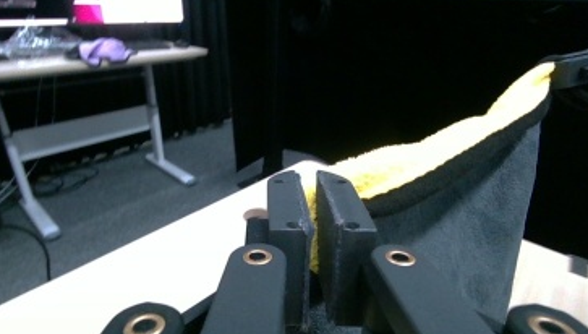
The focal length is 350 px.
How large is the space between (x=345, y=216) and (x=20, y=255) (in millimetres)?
1897

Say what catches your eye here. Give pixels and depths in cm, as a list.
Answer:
- cloth (459,218): 17.8 cm

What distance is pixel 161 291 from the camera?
1.438 feet

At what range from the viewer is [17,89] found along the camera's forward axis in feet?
6.270

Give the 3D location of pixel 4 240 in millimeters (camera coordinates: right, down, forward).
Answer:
(-1361, 346, 1557)

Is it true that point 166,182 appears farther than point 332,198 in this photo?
Yes

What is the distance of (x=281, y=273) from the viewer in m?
0.068

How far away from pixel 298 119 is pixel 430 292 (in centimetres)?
159.0

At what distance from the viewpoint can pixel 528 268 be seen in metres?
0.522

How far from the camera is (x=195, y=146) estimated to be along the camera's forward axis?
2.660 meters

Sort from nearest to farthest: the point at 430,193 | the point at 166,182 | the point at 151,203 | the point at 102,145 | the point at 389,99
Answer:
the point at 430,193, the point at 389,99, the point at 151,203, the point at 166,182, the point at 102,145

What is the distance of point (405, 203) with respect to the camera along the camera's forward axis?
0.139 meters

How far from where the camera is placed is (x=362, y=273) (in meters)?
0.080

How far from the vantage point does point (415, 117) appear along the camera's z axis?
1.251m

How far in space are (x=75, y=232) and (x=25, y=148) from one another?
596 millimetres

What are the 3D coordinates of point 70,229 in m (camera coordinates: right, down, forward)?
(-1.105, 0.308, 1.663)

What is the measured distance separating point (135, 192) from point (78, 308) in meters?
1.733

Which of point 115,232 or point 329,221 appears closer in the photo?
point 329,221
